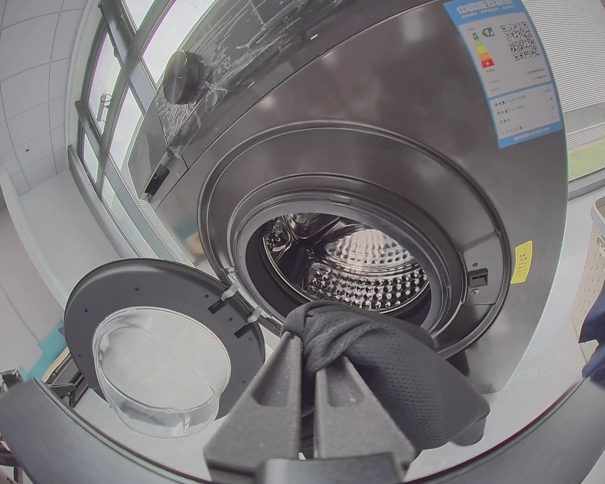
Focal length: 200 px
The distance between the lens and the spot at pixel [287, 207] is 0.22 meters.
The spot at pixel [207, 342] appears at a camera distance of 0.36 meters.
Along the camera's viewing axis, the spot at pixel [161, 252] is 2.34 meters out.
